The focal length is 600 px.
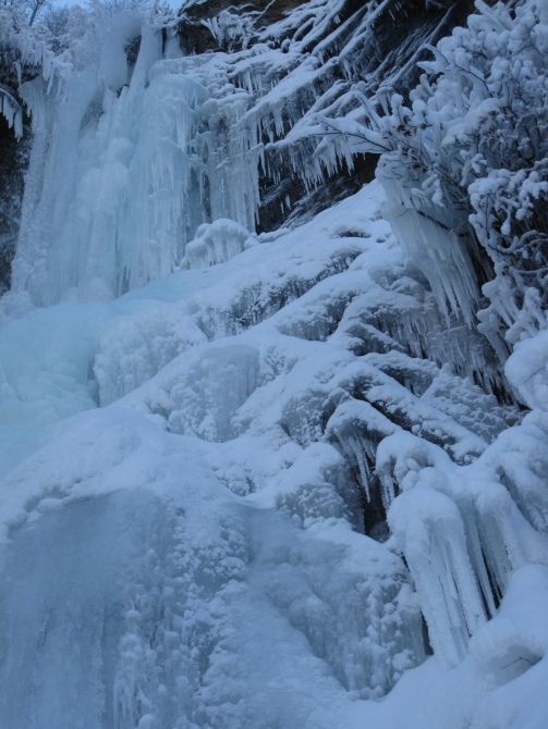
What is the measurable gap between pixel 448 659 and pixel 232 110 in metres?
11.2

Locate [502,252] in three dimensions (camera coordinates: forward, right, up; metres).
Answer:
(5.08, 1.93, 0.94)

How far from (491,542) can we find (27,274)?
9454 millimetres

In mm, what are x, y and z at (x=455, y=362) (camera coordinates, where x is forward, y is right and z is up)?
(5812, 1755, 16)

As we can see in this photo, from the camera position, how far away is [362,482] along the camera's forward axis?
183 inches

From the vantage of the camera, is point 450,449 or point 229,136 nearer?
point 450,449

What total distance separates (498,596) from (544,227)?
314 cm

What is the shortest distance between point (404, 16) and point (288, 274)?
21.5ft

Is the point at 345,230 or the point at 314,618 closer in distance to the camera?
the point at 314,618

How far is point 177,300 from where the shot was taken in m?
8.15

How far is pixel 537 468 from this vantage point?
3766 mm

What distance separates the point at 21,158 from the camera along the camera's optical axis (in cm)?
1209

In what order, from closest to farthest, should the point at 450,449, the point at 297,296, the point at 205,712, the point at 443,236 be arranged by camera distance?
the point at 205,712, the point at 450,449, the point at 443,236, the point at 297,296

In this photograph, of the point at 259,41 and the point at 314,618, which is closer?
the point at 314,618

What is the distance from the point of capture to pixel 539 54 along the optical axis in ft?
17.5

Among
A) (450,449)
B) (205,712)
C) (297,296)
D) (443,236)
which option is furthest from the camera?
(297,296)

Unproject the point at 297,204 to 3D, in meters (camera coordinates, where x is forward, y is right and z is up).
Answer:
(11.66, 0.46, 3.11)

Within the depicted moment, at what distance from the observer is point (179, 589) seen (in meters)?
3.73

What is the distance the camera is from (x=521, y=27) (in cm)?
524

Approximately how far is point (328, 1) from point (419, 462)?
11.2 m

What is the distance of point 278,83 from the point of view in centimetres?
1211

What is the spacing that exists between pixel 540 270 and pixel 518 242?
303mm

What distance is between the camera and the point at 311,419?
5.05m
